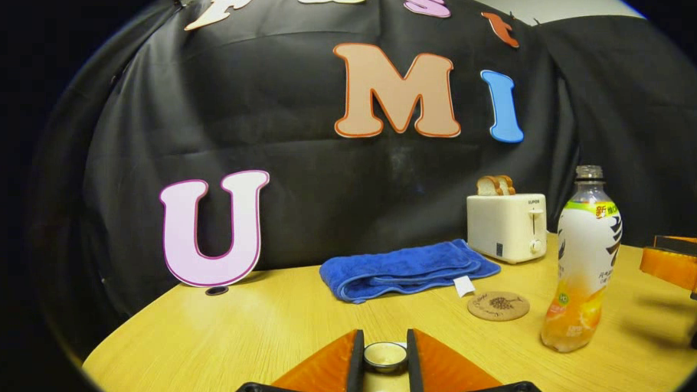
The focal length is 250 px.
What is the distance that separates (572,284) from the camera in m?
0.126

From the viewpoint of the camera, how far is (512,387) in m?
0.050

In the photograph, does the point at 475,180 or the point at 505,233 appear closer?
the point at 505,233

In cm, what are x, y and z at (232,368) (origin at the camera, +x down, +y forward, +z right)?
(20.0, 17.9, -13.8)

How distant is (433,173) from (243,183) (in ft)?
1.548

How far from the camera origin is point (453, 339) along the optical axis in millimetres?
205

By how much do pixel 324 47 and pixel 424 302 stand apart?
27.64 inches

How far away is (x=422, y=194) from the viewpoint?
2.005 ft

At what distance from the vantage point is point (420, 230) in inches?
24.38

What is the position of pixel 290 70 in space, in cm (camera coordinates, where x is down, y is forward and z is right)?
(-36.4, 53.6, -15.7)

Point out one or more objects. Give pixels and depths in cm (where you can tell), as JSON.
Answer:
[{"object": "water bottle", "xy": [582, 266]}, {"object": "round coaster", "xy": [498, 305], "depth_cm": 25.5}, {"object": "teacup lid", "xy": [386, 356]}, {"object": "white toaster", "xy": [507, 227], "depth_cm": 43.5}, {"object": "folded blue towel", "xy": [407, 270], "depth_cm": 41.4}, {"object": "wooden table", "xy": [220, 343], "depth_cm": 23.3}]

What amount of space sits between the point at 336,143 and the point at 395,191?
0.197 metres

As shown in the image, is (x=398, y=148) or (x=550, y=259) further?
(x=398, y=148)

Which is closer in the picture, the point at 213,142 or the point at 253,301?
the point at 253,301

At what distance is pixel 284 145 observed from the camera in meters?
0.554

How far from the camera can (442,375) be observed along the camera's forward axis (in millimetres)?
79

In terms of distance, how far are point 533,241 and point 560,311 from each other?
0.357 metres

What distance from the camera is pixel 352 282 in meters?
0.385
